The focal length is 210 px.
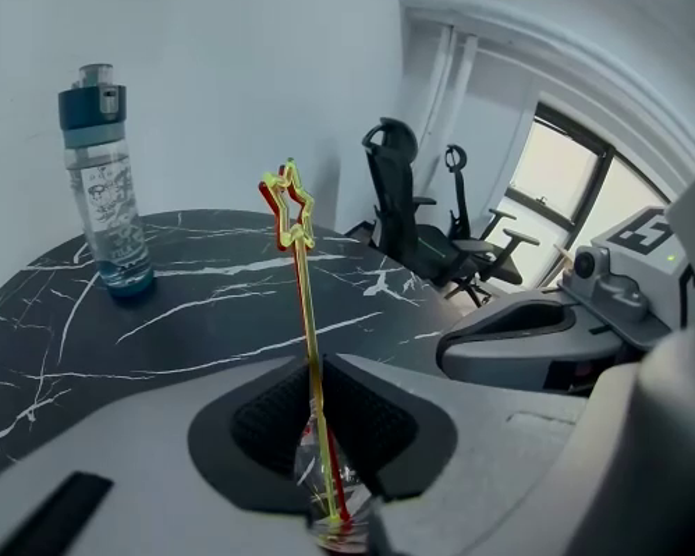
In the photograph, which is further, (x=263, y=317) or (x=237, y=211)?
(x=237, y=211)

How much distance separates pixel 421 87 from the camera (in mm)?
1259

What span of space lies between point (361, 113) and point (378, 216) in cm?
66.6

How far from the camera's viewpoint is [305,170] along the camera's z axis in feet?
3.028

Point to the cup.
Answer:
(336, 510)

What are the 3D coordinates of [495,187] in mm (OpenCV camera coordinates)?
(1256, -708, 1507)

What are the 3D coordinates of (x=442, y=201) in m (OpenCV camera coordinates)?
(0.790, -0.606, 1.607)

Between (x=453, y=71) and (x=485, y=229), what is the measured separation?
1286mm

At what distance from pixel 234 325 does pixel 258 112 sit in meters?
0.694

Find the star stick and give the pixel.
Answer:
(307,308)

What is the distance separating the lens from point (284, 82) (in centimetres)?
53.6

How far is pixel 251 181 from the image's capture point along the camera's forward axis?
26.51 inches

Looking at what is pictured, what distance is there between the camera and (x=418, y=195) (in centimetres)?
164.9

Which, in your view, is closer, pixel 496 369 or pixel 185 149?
pixel 496 369

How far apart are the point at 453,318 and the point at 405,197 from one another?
22.82 inches

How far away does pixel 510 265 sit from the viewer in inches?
53.79

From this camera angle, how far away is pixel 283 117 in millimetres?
629

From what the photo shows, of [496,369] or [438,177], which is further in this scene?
[438,177]

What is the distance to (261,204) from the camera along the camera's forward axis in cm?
77.9
